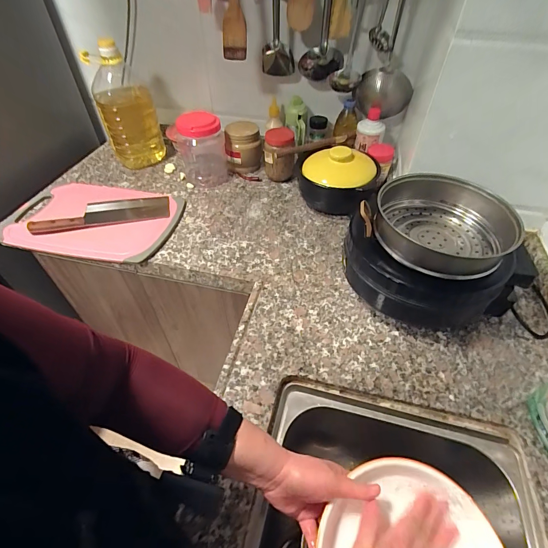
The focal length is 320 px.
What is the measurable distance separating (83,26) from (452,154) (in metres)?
1.108

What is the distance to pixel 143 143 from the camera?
3.289ft

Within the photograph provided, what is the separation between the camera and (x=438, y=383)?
549 millimetres

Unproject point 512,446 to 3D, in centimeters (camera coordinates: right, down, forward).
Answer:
(37.6, 27.1, 50.9)

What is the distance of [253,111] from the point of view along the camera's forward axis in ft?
3.408

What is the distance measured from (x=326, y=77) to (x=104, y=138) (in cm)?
84.4

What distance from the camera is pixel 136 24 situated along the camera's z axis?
986mm

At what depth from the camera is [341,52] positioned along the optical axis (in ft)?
2.704

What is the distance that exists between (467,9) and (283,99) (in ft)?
1.848

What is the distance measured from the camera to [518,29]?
1.752 ft

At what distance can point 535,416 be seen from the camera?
49.5cm

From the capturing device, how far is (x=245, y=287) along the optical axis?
721mm

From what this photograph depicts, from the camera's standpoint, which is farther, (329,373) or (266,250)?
(266,250)

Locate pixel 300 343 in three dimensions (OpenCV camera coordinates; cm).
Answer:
(4.9, 12.9, 60.0)

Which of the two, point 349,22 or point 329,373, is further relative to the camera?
point 349,22

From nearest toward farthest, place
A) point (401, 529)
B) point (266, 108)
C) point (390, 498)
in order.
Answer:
point (401, 529) → point (390, 498) → point (266, 108)

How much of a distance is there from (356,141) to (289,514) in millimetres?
890

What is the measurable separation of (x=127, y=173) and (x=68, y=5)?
490mm

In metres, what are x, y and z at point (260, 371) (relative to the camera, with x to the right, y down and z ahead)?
(-0.023, 0.169, 0.560)

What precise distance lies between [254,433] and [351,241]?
38.8 centimetres

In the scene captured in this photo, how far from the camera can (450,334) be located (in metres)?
0.615

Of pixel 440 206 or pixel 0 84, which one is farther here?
pixel 0 84

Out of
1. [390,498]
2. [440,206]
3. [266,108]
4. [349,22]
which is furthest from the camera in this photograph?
[266,108]
